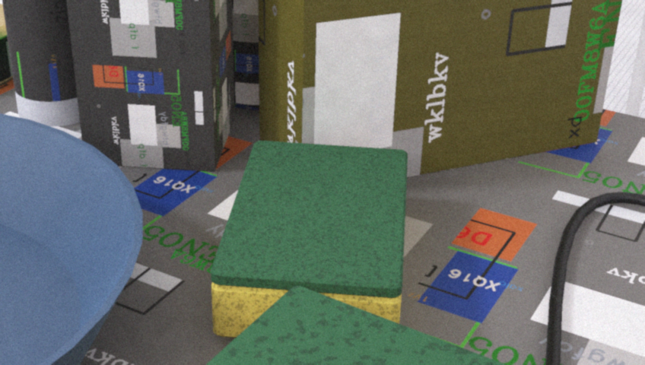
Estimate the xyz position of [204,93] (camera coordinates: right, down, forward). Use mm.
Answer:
(-58, -44, 477)

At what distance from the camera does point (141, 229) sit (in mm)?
367

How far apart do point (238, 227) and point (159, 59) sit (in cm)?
11.7

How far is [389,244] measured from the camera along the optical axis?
1.270 ft

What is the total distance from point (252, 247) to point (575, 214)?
16.7 cm

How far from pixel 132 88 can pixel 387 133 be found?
0.415ft

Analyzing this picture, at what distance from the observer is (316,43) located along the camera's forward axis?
44.1 centimetres

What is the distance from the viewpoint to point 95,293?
380 millimetres

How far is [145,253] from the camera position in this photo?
17.07 inches

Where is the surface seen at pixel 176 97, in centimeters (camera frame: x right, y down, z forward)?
(-7.2, -4.2, 48.0)

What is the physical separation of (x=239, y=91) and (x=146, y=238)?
13.8 cm

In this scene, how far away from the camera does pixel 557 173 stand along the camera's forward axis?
507 millimetres

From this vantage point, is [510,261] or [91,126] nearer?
[510,261]

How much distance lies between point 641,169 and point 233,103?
222 mm

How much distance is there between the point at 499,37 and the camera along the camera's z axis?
47.9 centimetres

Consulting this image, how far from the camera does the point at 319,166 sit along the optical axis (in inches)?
17.38

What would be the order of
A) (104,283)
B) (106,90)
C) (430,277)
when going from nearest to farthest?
(104,283)
(430,277)
(106,90)

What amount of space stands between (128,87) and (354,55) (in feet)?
0.373

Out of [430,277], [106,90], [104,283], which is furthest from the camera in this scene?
[106,90]

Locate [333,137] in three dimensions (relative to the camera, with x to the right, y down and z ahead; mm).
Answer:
(5, -22, 469)

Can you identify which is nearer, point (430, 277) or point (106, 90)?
point (430, 277)

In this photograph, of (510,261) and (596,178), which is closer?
(510,261)

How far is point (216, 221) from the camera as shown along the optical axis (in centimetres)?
45.8
